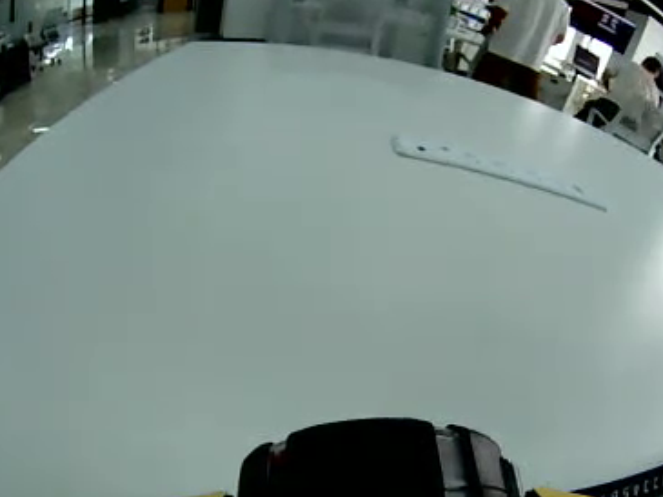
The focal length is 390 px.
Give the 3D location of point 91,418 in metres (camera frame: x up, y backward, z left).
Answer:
(-0.075, -0.148, 0.121)

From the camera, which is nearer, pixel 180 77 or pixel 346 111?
pixel 346 111

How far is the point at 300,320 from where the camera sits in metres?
0.206

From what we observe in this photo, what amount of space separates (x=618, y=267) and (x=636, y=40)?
17.574 ft

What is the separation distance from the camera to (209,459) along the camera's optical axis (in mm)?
143

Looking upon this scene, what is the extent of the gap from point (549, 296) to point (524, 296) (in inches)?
0.92

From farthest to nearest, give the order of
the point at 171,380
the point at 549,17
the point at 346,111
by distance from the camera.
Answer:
the point at 549,17
the point at 346,111
the point at 171,380

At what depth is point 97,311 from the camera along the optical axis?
196 millimetres

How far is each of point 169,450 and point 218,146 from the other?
28.0 centimetres

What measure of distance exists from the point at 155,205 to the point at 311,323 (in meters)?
0.161

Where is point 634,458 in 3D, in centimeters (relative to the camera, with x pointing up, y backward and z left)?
(-11.7, -14.5, -17.2)

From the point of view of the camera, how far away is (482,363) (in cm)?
19.4

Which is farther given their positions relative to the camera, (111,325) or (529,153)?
(529,153)

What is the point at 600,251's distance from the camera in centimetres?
30.0

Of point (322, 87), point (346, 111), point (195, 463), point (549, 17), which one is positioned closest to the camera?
point (195, 463)

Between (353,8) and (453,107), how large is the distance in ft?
1.945

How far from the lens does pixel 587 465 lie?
0.475 ft

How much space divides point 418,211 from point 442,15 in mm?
847

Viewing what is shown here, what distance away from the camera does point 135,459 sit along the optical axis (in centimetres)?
13.8

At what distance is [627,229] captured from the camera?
35.1 cm

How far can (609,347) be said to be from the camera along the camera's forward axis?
0.688 feet

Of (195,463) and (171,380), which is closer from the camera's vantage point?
(195,463)

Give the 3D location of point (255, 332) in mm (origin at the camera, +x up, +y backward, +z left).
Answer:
(-43, -197, 41)
